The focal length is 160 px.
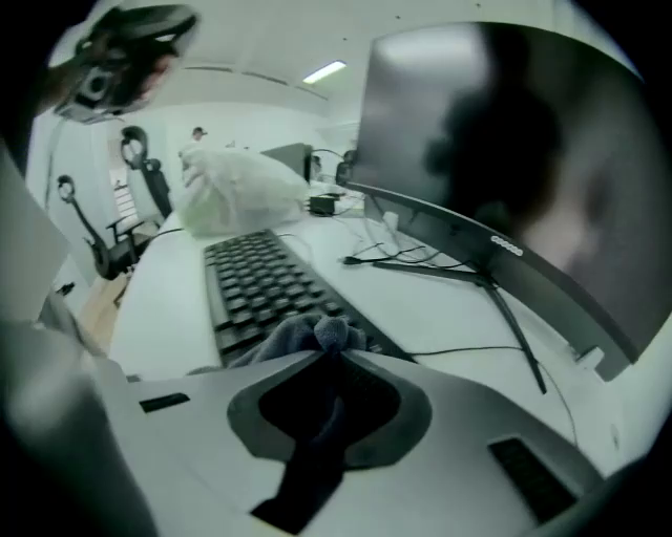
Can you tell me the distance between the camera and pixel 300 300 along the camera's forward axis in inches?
6.19

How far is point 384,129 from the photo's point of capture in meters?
0.221

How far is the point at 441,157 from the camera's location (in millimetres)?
175

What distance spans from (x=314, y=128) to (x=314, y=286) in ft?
16.919

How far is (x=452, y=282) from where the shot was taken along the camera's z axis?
0.804 feet

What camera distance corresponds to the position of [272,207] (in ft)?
1.091

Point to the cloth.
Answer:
(306, 339)

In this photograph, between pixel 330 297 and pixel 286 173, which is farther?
pixel 286 173

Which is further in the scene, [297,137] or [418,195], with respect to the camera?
[297,137]

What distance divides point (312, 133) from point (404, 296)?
507.3 cm

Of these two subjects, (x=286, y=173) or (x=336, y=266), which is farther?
(x=286, y=173)

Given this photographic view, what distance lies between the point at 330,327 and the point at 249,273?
136mm

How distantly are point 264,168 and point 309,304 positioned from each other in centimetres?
30.9

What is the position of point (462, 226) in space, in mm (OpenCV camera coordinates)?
(181, -63, 185)

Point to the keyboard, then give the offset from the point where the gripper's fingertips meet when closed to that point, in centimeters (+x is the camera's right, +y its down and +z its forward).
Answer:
[252,276], offset (-9.3, -4.6, 7.4)

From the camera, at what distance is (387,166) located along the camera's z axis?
245mm

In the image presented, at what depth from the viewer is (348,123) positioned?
306.2 centimetres

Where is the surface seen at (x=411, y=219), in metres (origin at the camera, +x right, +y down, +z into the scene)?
(0.187, -0.125, 0.357)

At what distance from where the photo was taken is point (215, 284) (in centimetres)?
16.3
